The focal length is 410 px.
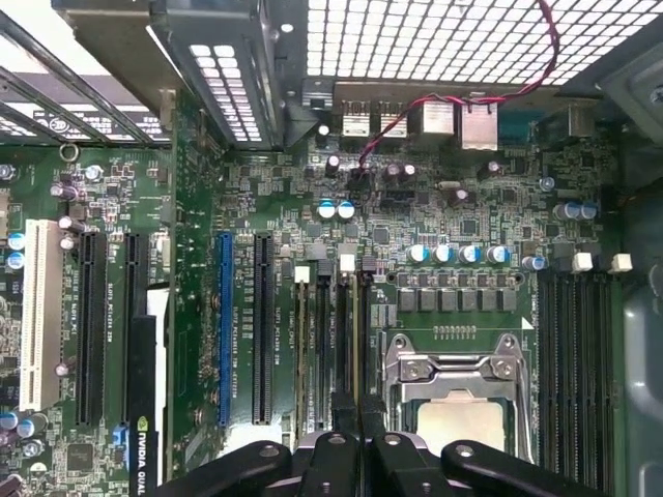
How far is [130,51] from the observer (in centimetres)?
11.1

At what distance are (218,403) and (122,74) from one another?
0.449 feet

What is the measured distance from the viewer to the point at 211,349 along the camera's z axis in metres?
0.173

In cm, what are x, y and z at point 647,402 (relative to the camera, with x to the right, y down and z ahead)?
(15.9, 7.4, 20.3)

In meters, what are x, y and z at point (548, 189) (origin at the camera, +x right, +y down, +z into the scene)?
(0.114, -0.034, 0.212)

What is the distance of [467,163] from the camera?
203 mm

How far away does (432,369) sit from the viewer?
0.661ft

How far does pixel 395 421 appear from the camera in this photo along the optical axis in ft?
0.654

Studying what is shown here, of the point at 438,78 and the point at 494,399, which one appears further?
the point at 494,399

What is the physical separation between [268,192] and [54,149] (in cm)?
10.7

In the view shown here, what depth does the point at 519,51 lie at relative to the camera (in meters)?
0.148

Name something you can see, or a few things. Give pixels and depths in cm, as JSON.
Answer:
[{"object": "square CPU socket", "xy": [456, 404], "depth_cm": 19.9}]

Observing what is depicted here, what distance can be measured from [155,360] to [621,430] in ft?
0.746

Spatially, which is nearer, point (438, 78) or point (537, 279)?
point (438, 78)

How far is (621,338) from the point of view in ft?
0.696

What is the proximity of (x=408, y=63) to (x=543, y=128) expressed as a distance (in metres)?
0.090

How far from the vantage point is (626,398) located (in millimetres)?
211
